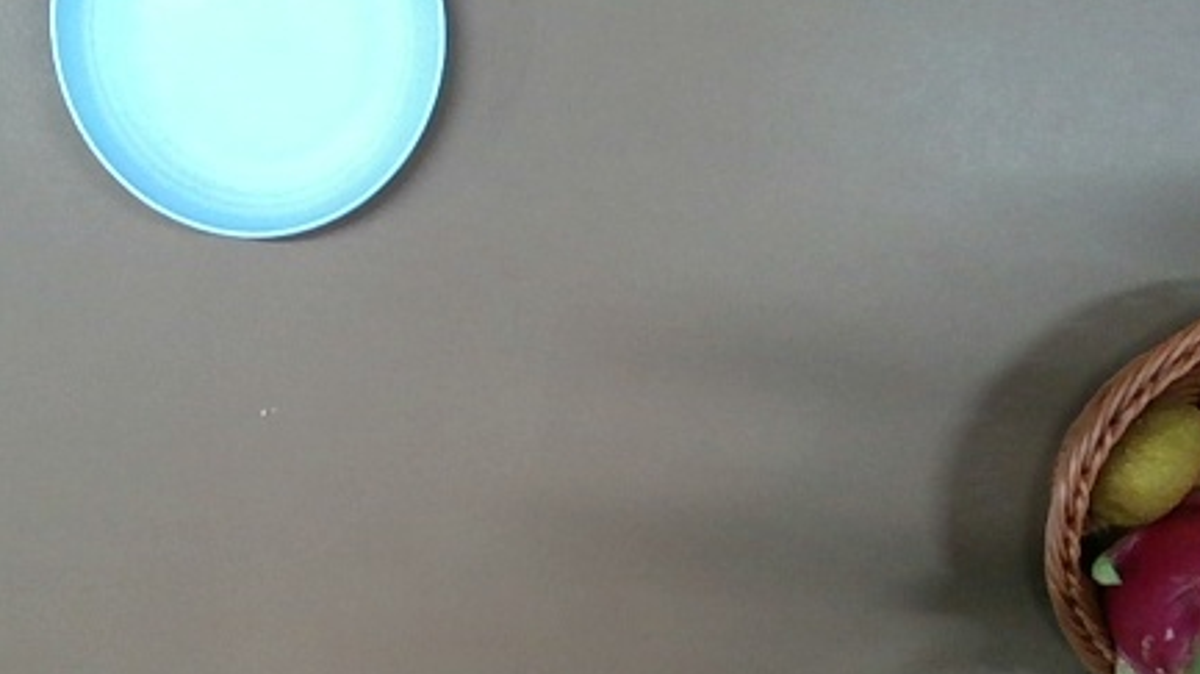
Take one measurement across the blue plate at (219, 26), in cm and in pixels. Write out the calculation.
True size ≈ 19.4 cm
Endpoints: (54, 26), (444, 26)
Size in the image = 444 - 54 = 390 px
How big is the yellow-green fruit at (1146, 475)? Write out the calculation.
True size ≈ 7.1 cm
Endpoints: (1110, 524), (1197, 409)
Size in the image = √((1197 - 1110)² + (524 - 409)²) = 144 px
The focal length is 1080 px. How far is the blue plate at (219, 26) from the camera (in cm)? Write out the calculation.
Distance from the camera = focal length · true size / size in the image = 1080 · 19.4 / 390 = 53.7 cm
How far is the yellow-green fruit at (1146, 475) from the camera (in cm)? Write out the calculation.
Distance from the camera = focal length · true size / size in the image = 1080 · 7.1 / 144 = 53.2 cm
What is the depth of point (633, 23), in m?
0.55
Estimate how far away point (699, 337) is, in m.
0.59
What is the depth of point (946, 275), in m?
0.58
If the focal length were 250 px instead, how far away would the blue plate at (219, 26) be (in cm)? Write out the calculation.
Distance from the camera = focal length · true size / size in the image = 250 · 19.4 / 390 = 12.4 cm
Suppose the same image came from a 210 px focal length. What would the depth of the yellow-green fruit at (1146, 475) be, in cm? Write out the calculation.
Distance from the camera = focal length · true size / size in the image = 210 · 7.1 / 144 = 10.4 cm
